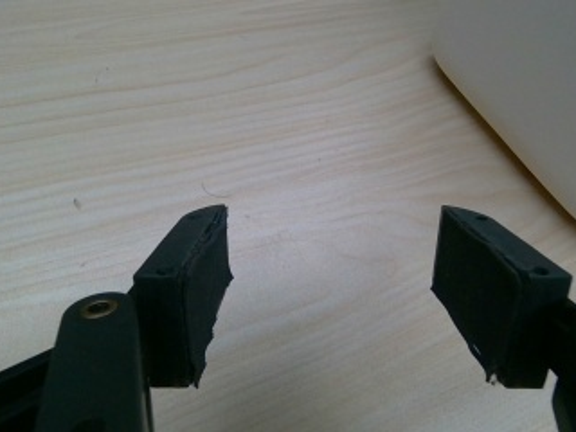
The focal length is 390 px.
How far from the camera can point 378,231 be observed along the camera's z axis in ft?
0.551

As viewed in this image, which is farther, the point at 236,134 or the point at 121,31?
the point at 121,31

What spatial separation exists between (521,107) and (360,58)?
0.097 metres

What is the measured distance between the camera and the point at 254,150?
18.7 centimetres

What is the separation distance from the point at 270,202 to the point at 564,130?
129 millimetres

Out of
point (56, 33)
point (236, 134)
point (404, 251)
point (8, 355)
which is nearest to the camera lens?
point (8, 355)

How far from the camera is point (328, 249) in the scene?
16.1 centimetres

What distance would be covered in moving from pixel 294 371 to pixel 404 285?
0.055 meters

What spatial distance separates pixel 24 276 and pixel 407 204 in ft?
0.512

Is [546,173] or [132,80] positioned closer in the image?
[546,173]

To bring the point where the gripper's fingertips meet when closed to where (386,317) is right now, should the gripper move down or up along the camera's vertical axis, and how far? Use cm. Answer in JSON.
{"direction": "down", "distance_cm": 3.1}

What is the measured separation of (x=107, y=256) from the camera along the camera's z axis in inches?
5.94

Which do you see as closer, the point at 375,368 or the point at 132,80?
the point at 375,368

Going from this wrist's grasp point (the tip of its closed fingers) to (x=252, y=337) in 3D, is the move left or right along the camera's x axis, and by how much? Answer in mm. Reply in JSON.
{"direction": "left", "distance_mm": 26}

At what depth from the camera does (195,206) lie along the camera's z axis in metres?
0.167

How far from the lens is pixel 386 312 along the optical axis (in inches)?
5.81

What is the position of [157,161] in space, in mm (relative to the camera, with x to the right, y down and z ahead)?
(-59, -25, 178)

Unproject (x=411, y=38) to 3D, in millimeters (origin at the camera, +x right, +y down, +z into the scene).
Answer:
(81, -116, 252)

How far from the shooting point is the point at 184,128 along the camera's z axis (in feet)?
0.626

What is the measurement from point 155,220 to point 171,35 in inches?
5.10

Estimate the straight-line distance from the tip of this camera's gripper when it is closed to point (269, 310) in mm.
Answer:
46

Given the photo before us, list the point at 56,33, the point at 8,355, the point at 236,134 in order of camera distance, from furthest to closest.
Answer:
the point at 56,33 → the point at 236,134 → the point at 8,355

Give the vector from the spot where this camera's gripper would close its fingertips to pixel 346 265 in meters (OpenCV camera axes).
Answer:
(0.010, 0.012, 0.044)

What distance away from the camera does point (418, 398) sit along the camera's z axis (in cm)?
13.2

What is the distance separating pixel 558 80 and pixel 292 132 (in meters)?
0.117

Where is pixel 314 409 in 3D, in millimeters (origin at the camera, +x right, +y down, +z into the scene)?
(9, 63, 127)

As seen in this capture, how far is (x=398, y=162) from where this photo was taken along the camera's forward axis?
190mm
